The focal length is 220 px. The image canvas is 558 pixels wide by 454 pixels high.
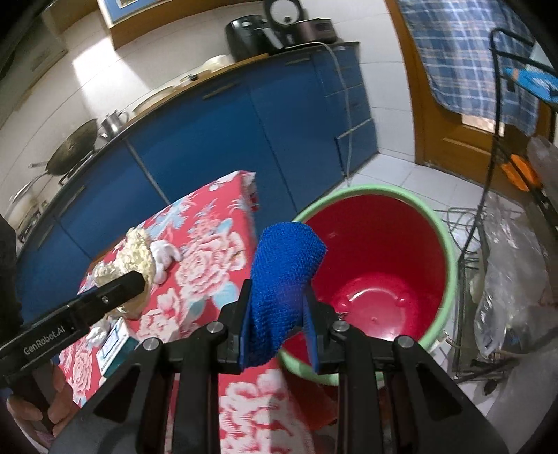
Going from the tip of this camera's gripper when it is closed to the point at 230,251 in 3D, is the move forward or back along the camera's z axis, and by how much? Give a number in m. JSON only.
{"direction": "forward", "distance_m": 0.144}

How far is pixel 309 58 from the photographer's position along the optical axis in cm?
73.4

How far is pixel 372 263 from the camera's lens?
393 millimetres

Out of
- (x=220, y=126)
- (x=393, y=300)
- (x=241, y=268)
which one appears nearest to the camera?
(x=241, y=268)

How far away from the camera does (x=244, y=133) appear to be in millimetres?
752

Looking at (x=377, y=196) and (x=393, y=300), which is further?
(x=393, y=300)

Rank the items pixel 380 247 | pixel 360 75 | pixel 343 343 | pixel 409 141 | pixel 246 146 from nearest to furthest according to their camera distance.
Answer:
pixel 343 343
pixel 380 247
pixel 246 146
pixel 360 75
pixel 409 141

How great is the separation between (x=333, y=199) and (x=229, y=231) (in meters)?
0.158

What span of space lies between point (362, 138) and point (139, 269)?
1.320 metres

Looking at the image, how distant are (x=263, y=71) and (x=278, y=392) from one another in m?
0.924

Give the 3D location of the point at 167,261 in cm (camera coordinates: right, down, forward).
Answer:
(-16.3, 4.3, 28.6)

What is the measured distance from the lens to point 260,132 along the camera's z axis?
2.581 ft

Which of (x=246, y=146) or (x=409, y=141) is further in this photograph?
(x=409, y=141)

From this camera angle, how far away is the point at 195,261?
0.289 metres

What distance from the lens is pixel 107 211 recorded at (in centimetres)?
56.3

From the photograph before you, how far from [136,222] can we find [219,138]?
0.425 m

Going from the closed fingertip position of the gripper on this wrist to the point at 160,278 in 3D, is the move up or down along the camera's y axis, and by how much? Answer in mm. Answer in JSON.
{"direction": "down", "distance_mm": 30}

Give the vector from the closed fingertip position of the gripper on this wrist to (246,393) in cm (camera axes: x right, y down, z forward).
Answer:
(-2.7, 9.8, 1.1)

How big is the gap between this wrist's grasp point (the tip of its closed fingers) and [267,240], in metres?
0.032

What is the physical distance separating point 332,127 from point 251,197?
73.9cm

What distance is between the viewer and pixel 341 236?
13.61 inches

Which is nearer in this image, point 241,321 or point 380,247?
point 241,321

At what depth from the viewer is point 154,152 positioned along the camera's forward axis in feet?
1.942

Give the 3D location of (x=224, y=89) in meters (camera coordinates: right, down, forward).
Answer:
(-0.188, -0.504, 0.622)

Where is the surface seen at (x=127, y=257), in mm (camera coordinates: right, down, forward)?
(-124, 22, 146)

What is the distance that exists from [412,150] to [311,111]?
0.711 meters

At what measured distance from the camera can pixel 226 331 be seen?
7.5cm
